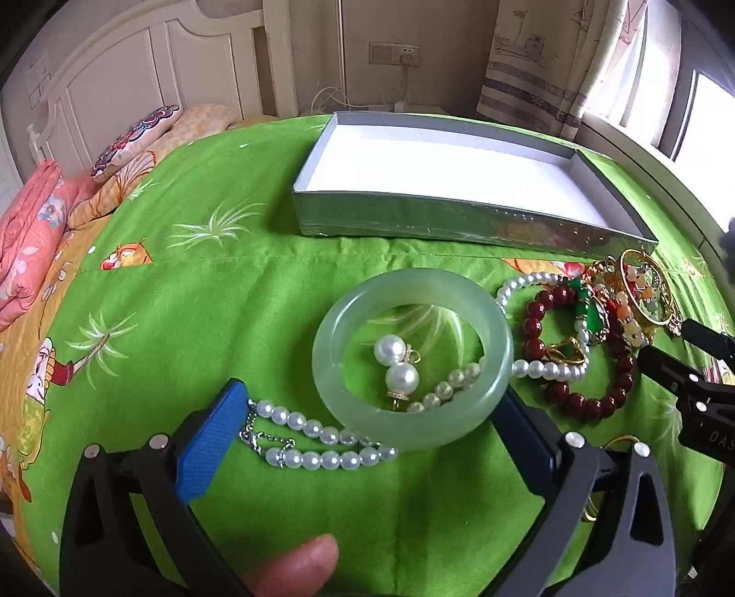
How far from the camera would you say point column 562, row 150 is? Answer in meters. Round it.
Its depth is about 0.24 meters.

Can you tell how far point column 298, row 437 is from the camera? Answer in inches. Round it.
4 inches, roughly.

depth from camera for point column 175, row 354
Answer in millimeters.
122 millimeters or so.

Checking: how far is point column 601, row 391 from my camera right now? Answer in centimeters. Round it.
Roughly 11 centimeters from the viewpoint.

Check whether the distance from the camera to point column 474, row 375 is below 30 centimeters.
Yep.

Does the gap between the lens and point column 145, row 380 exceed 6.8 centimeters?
Yep.

